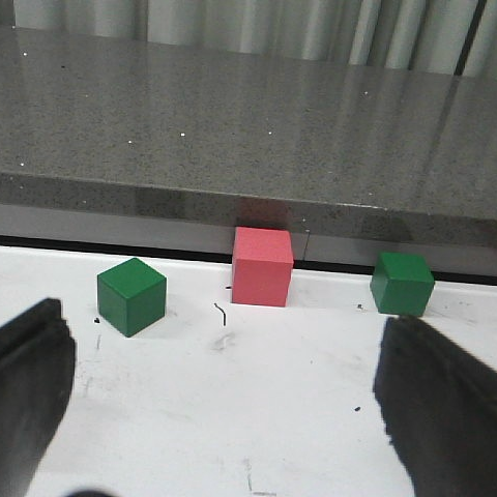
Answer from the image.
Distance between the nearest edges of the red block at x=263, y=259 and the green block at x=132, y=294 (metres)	0.069
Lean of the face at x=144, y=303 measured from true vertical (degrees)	2
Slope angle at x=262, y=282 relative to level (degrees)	89
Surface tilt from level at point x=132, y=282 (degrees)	1
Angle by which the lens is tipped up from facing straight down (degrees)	55
